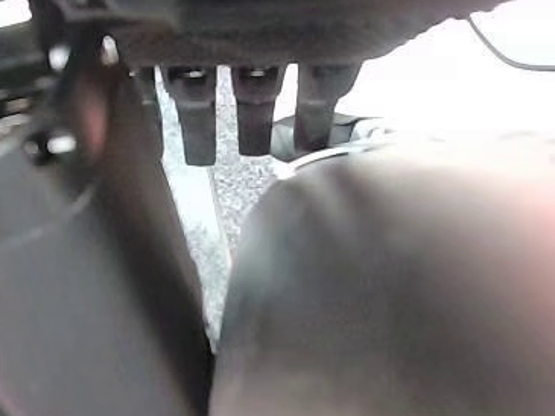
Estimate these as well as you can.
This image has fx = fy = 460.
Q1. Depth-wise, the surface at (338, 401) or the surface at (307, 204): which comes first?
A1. the surface at (338, 401)

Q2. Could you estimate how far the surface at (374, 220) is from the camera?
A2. approximately 8.4 cm

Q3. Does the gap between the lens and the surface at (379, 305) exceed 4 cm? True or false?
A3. true

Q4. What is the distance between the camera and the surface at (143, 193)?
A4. approximately 6.6 cm

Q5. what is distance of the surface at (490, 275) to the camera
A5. approximately 6.8 cm

